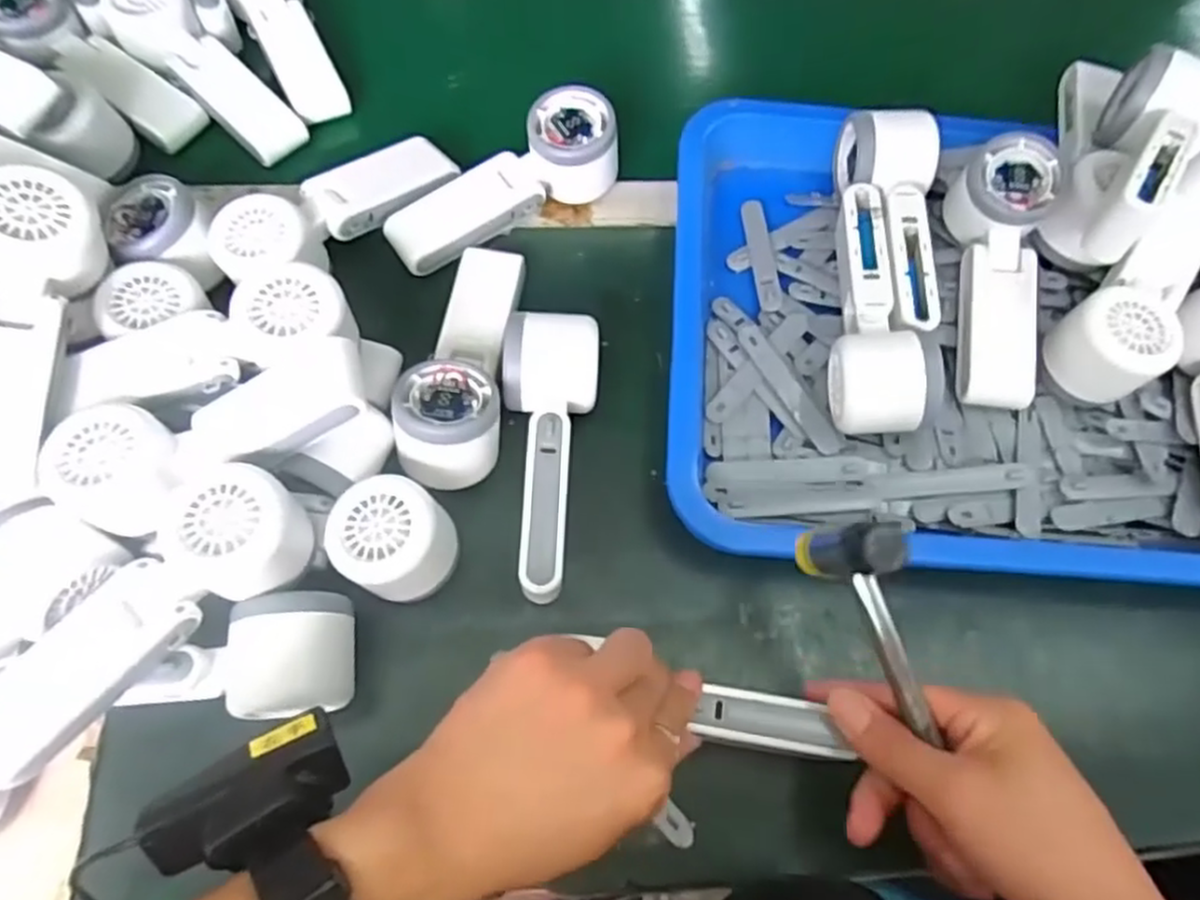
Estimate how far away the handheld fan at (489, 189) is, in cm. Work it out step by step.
Endpoints: (409, 272), (613, 109)
Physical size ≈ 17.2 cm
Size in pixels = √((613 - 409)² + (272 - 109)²) = 261 px
Focal length ≈ 750 px
Distance = focal length × physical size / size in pixels = 750 × 17.2 / 261 = 49.4 cm
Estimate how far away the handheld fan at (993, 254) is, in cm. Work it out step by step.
Endpoints: (1007, 133), (977, 407)
Physical size ≈ 17.3 cm
Size in pixels = √((1007 - 977)² + (407 - 133)²) = 276 px
Distance = focal length × physical size / size in pixels = 750 × 17.3 / 276 = 47.0 cm
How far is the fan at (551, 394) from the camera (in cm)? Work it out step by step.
Endpoints: (546, 312), (546, 604)
Physical size ≈ 16.5 cm
Size in pixels = 604 - 312 = 292 px
Distance = focal length × physical size / size in pixels = 750 × 16.5 / 292 = 42.4 cm
